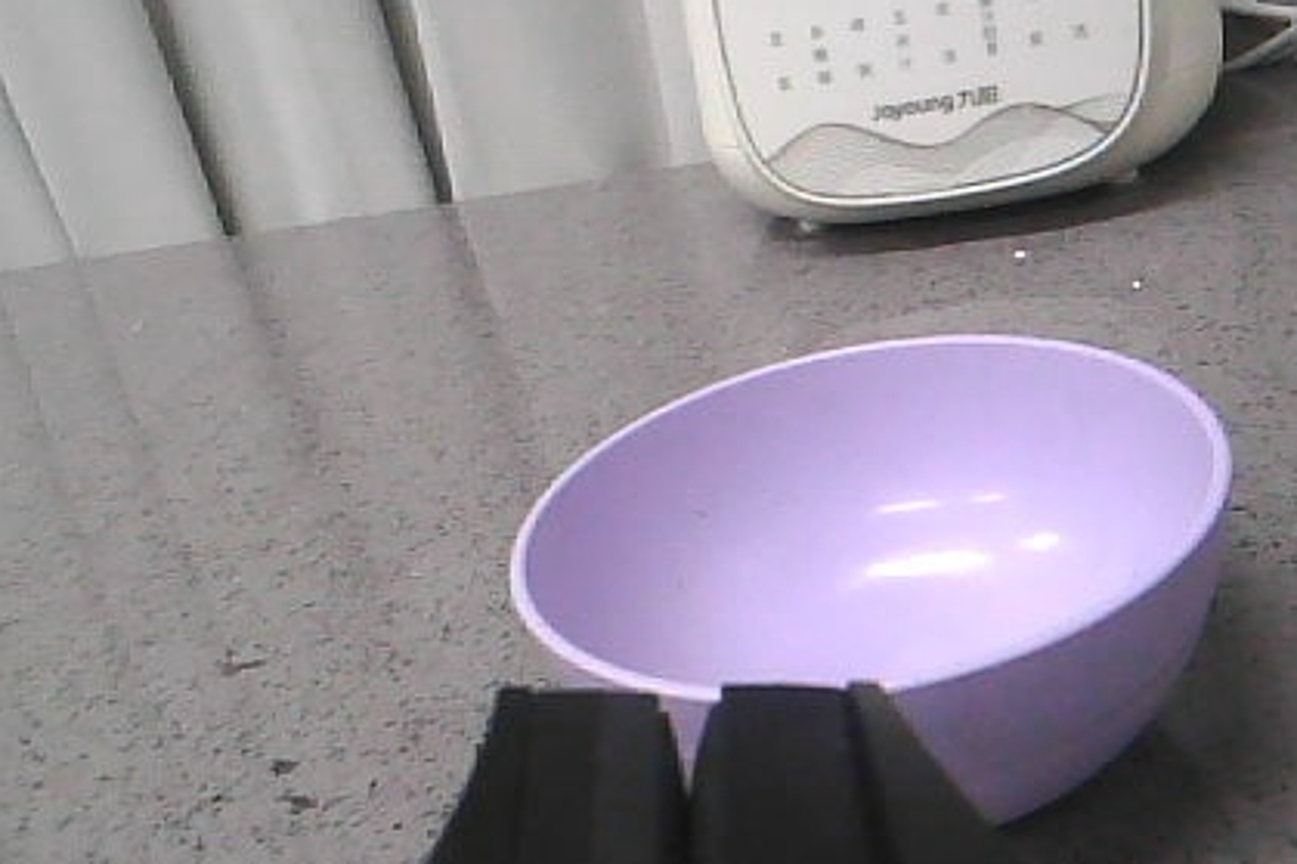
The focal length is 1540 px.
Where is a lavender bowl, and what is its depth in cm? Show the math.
Position in the image: (967, 524)
Opposite edges: (557, 481), (1202, 616)
Size in the image = √((1202 − 557)² + (616 − 481)²) = 659 px
Actual size ≈ 12.9 cm
Distance from the camera = focal length × actual size ÷ size in the image = 1540 × 12.9 ÷ 659 = 30.1 cm
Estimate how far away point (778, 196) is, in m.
0.587
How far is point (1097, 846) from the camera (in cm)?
26.8
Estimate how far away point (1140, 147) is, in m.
0.551
